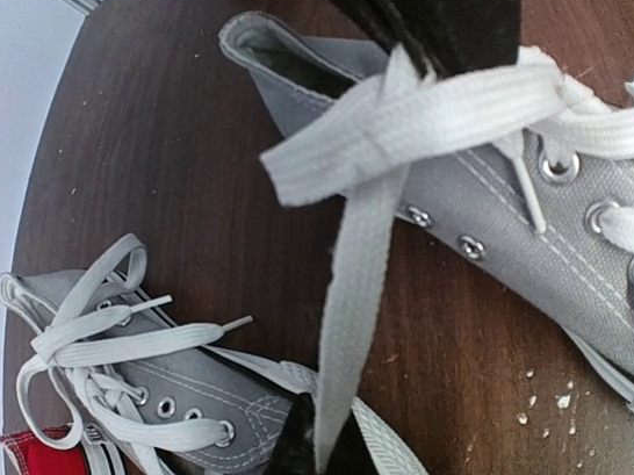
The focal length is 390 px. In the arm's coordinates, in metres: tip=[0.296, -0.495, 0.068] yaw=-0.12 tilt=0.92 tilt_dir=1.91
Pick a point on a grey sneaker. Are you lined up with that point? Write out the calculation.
Grey sneaker: pixel (537, 179)
Where the gripper would land if lowered straight down: (390, 392)
Error right in the image ≈ 0.060 m
Error up in the image ≈ 0.049 m
Image right, in the arm's axes = (cos(yaw), sin(yaw)) = (cos(-0.12), sin(-0.12)) = (0.993, -0.120)
Image up, in the arm's axes = (-sin(yaw), cos(yaw)) = (0.120, 0.993)
Move = error right * image right + error up * image up = 0.060 * (0.993, -0.120) + 0.049 * (0.120, 0.993) = (0.065, 0.041) m
Goal = tip + move = (0.296, -0.495) + (0.065, 0.041) = (0.361, -0.454) m
Distance to move = sqrt(0.065^2 + 0.041^2) = 0.077 m
Lined up (within 0.02 m)? 0.077 >= 0.02, so no
